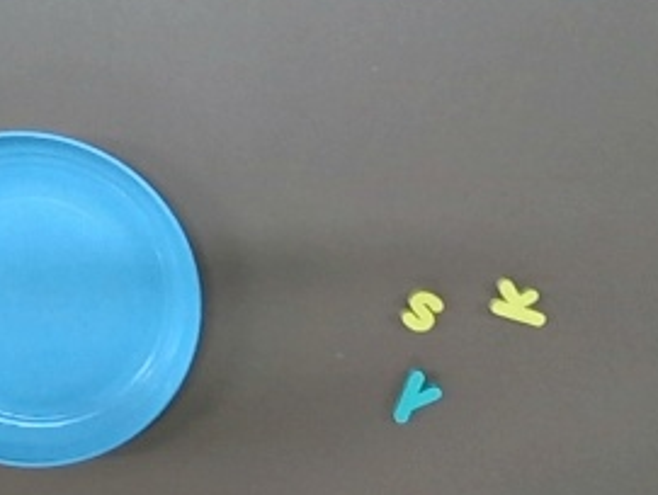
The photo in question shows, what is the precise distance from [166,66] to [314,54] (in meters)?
0.084

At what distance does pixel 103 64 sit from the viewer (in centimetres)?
52.3

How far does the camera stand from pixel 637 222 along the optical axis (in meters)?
0.580

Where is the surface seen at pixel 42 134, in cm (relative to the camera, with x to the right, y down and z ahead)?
(-15.7, -6.2, 50.1)

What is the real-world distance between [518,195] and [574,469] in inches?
7.08

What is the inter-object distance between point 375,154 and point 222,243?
10.3cm

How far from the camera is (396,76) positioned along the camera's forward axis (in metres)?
0.546

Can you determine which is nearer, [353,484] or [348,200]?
[348,200]

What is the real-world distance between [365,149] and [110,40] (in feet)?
0.516

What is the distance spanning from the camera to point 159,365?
1.797ft

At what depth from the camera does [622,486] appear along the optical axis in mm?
613

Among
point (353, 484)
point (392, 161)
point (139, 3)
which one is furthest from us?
point (353, 484)

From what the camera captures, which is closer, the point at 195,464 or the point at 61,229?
the point at 61,229

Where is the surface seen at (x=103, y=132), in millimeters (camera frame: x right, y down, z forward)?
(-130, -66, 530)

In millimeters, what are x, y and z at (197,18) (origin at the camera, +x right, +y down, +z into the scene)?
(-74, -128, 525)

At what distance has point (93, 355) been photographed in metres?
0.547

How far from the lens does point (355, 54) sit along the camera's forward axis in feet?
1.772

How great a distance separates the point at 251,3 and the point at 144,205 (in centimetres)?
12.7

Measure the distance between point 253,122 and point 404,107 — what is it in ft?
0.283

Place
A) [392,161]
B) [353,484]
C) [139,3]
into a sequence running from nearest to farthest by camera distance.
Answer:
1. [139,3]
2. [392,161]
3. [353,484]

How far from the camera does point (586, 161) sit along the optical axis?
56.9 centimetres

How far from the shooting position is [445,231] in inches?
22.31

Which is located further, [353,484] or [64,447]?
[353,484]
